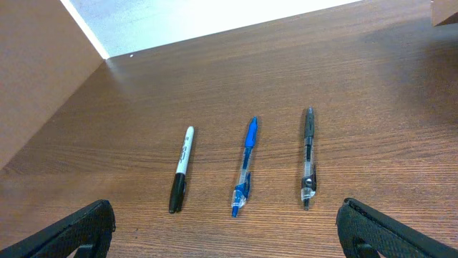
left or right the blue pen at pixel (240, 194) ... right
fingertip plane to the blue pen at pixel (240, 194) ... 12.1 cm
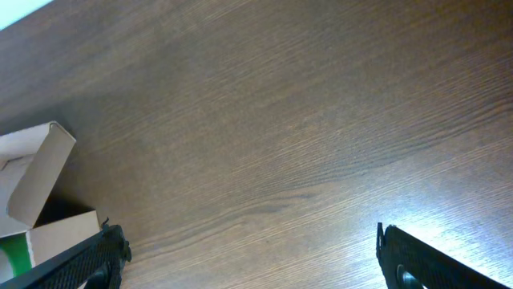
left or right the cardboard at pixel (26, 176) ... left
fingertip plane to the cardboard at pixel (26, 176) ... 17.6 cm
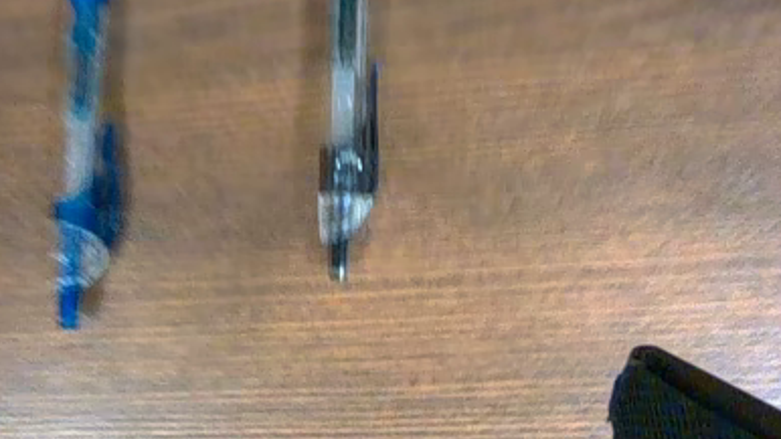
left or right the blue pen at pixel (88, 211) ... left
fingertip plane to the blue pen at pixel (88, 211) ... 7.5 cm
